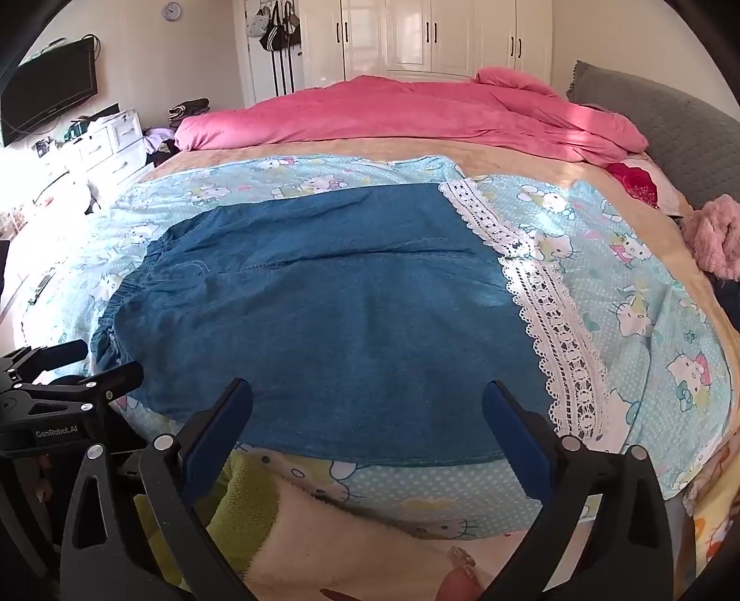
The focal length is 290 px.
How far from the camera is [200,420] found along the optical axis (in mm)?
74

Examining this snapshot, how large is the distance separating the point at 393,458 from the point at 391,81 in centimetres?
135.0

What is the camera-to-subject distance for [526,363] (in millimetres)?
196

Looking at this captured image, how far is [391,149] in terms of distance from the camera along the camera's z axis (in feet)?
2.014

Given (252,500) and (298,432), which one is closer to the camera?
(252,500)

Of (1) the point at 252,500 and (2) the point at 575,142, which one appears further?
(2) the point at 575,142

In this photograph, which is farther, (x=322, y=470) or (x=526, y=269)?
(x=526, y=269)

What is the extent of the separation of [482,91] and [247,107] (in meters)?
3.172

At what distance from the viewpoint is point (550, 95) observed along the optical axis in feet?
2.358

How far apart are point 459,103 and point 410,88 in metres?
0.371

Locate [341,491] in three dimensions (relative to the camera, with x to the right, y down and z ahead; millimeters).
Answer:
(-19, 135, 173)

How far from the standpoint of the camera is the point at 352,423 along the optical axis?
18.1cm

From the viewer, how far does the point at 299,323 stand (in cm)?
23.8

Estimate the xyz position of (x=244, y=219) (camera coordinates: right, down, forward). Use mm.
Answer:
(-171, -118, 358)

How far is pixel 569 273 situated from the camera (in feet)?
0.919

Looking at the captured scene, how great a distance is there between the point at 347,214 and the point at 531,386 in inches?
11.71

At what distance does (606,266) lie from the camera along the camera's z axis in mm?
294
